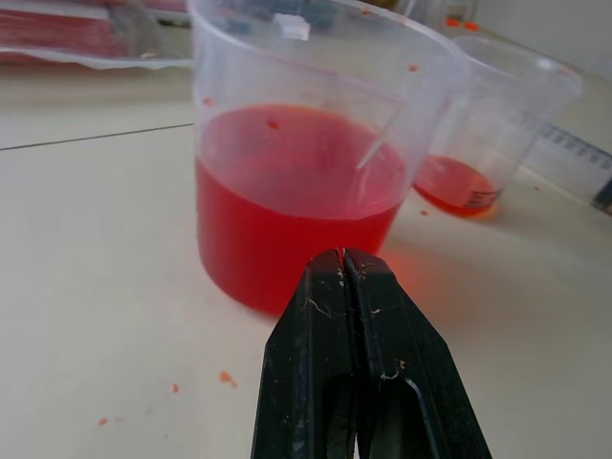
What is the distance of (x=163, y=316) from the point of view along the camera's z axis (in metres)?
0.152

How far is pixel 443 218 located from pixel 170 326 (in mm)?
180

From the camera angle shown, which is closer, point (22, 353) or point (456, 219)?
point (22, 353)

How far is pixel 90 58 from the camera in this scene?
266mm

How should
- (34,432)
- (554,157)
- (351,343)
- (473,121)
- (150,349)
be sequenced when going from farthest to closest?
(554,157), (473,121), (150,349), (34,432), (351,343)

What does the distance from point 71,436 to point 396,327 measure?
11.1cm

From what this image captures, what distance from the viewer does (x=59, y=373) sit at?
0.127 metres

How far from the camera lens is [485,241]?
0.237 m

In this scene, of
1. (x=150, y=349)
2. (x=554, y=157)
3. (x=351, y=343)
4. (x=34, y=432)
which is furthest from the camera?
(x=554, y=157)

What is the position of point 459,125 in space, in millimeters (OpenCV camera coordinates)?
(94, -63, 223)

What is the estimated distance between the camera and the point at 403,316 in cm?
6.7

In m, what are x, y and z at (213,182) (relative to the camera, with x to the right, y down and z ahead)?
(-0.031, -0.017, 0.132)

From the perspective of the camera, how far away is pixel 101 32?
0.922 feet

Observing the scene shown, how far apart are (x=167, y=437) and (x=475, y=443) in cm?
10.2

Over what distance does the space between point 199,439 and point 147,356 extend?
1.42 inches

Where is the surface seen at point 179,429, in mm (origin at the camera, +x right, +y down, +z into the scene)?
(-40, 66, 123)

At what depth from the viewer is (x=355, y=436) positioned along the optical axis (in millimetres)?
62

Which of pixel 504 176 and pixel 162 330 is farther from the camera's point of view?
pixel 504 176

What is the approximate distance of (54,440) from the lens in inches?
4.47

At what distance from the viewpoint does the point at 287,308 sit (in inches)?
2.83

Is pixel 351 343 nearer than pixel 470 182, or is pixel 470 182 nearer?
pixel 351 343

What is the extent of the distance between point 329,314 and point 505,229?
0.750 ft
